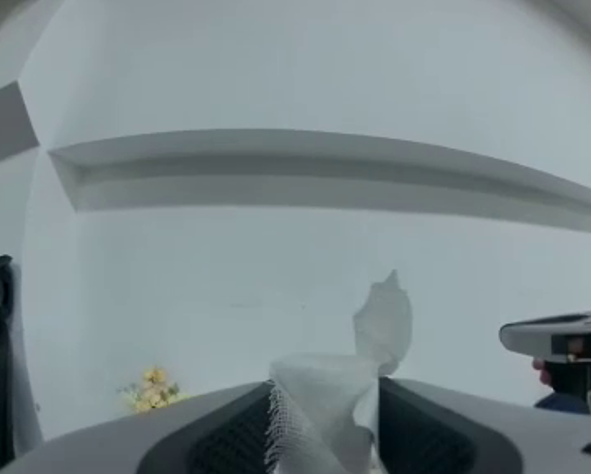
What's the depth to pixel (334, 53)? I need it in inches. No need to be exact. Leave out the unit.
25

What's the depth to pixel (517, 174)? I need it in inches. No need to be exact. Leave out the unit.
27

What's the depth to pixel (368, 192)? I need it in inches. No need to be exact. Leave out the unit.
29

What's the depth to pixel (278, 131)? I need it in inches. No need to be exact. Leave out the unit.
23

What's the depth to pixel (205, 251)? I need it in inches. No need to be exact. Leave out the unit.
27

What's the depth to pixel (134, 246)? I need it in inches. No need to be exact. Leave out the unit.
27

